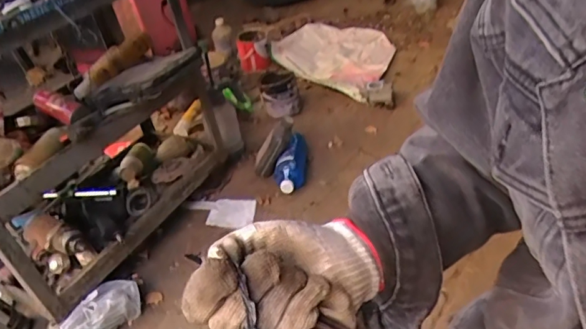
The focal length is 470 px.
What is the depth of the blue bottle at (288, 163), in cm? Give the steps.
Opposite edges: (300, 134), (285, 194)
Actual span ≈ 20.3 cm
Span in the image = √((300 - 285)² + (194 - 134)²) = 62 px
Depth = focal length × actual span / span in the image = 470 × 20.3 / 62 = 153.9 cm
